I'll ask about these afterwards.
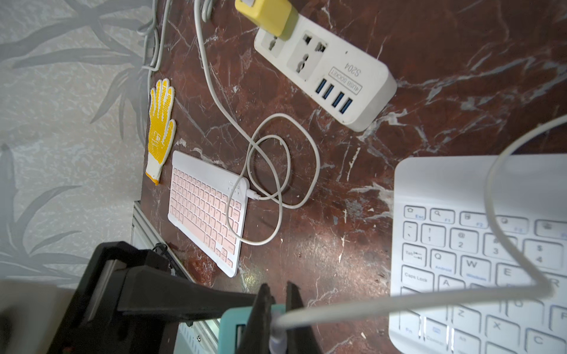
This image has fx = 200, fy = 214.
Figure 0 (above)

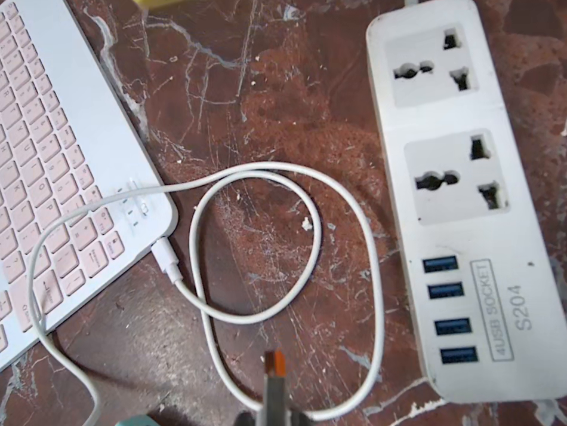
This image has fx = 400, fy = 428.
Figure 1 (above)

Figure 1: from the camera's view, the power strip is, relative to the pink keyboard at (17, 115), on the right.
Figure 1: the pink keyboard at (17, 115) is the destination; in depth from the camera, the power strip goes farther
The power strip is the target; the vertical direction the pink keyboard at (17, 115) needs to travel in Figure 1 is down.
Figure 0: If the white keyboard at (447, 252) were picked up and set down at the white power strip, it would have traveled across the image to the left.
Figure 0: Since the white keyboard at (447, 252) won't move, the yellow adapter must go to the right in the image to meet it.
